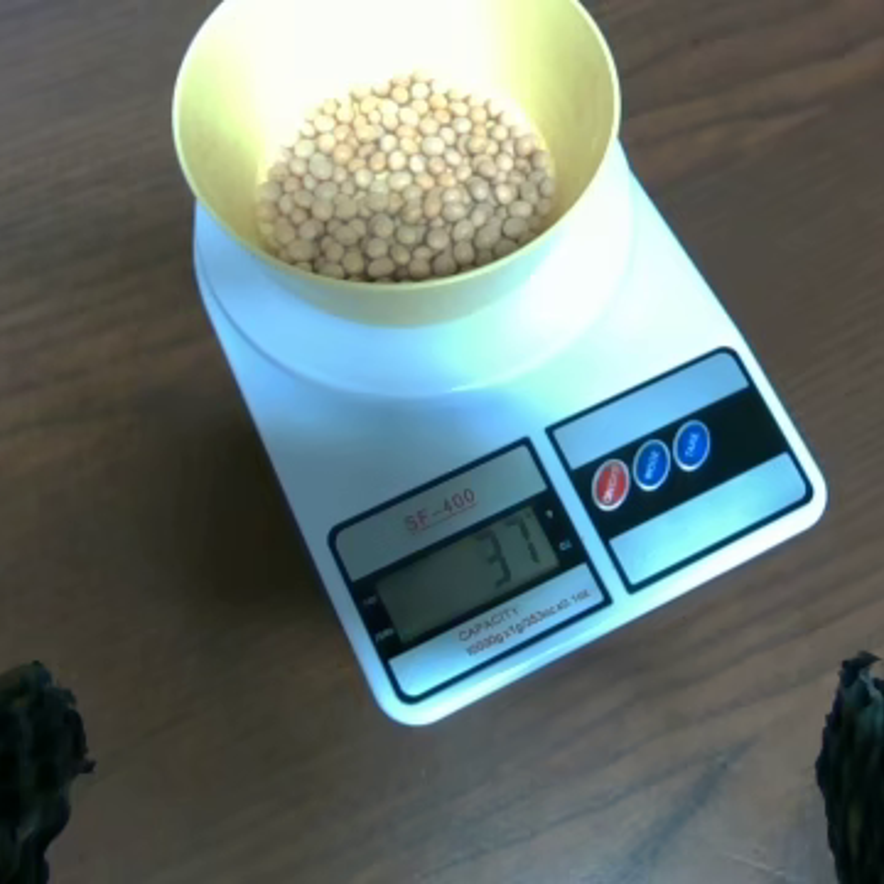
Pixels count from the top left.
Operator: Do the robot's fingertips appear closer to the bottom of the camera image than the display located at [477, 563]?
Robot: yes
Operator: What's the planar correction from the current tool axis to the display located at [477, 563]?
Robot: right by 0.6 centimetres and down by 6.2 centimetres
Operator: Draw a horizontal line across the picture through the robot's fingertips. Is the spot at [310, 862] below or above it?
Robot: below
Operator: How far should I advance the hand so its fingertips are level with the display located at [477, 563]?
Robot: around 12.4 centimetres
